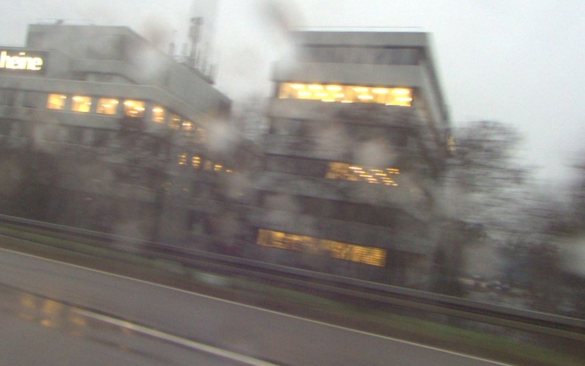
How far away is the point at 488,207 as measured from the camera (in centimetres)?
2776

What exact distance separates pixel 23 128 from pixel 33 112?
1212 cm

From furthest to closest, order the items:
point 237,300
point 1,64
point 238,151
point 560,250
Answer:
point 1,64 > point 238,151 > point 560,250 > point 237,300

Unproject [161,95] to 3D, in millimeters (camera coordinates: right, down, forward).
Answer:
(-14480, -9224, 59971)

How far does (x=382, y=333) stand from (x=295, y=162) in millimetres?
24088

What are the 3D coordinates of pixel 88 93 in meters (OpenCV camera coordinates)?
(-23.15, -9.74, 61.19)

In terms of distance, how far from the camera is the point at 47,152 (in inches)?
1708

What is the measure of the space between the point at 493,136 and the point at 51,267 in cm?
2227

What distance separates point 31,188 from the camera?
41.4 meters

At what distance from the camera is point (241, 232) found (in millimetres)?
35481

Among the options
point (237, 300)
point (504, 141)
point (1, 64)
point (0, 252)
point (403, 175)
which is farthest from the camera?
point (1, 64)

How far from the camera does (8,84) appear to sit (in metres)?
64.8

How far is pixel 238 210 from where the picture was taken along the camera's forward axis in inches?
1428

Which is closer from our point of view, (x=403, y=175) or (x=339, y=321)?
(x=339, y=321)

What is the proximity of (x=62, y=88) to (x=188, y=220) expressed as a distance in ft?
109

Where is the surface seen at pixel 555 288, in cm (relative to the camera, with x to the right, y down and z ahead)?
(557, 218, 1222)

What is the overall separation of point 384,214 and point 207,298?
20.8 ft

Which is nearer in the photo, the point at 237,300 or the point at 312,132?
the point at 237,300

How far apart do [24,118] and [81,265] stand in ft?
193

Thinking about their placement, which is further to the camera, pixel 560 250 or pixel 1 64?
pixel 1 64

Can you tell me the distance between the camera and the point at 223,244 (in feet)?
130

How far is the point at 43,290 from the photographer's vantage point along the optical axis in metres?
8.43

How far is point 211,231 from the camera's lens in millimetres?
35215
